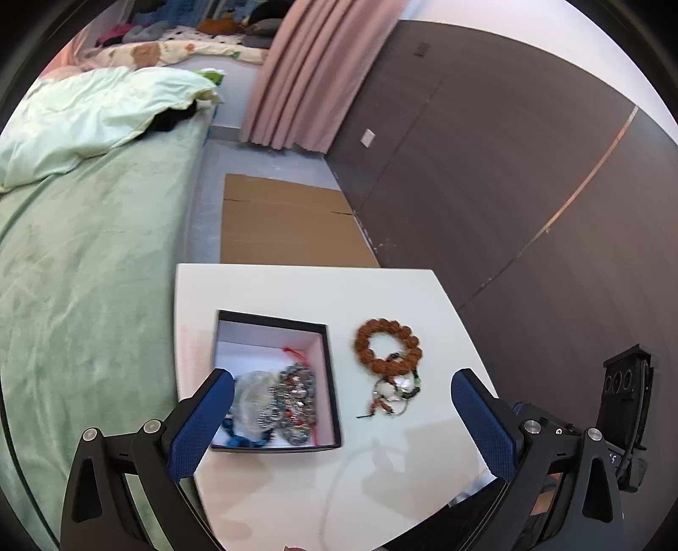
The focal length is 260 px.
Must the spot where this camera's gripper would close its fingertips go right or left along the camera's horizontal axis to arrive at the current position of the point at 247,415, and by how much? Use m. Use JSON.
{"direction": "left", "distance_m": 0.079}

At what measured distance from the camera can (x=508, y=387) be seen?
2.061ft

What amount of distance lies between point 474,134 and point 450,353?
78.3 cm

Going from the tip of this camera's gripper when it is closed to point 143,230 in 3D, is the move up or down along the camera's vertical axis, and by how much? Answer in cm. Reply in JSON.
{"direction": "up", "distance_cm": 12.3}

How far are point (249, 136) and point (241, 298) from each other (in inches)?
57.39

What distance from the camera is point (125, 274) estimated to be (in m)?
0.231

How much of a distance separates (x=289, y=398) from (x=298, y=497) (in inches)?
3.94

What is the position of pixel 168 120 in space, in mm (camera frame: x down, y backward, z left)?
(-423, -422, 418)

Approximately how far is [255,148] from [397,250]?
111.8 cm

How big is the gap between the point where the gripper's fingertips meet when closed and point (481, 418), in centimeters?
7.5

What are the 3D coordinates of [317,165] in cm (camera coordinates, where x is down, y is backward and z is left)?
(-85.5, -156.7, 15.3)

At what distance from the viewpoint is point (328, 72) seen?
107.4cm

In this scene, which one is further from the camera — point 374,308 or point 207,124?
point 207,124

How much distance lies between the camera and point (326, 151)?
5.147 ft

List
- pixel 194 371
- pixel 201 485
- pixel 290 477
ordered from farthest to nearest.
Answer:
pixel 194 371
pixel 290 477
pixel 201 485

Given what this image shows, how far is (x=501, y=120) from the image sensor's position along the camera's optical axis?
1.939ft

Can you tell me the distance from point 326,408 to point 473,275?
0.720 metres

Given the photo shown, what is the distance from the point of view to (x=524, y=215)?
0.590 meters

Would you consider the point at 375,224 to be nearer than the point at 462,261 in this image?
No

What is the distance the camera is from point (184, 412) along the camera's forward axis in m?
0.069

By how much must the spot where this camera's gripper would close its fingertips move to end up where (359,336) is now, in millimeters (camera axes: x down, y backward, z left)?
(16, -184, -24)

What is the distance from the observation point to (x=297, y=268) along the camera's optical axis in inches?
13.85

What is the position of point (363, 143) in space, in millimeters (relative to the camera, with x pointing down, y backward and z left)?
(-834, -1263, -126)

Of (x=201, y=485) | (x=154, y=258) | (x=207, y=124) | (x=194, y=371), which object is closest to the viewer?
(x=201, y=485)

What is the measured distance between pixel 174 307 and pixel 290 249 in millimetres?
791

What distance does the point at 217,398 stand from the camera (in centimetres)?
8.6

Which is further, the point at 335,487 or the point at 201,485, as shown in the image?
the point at 335,487
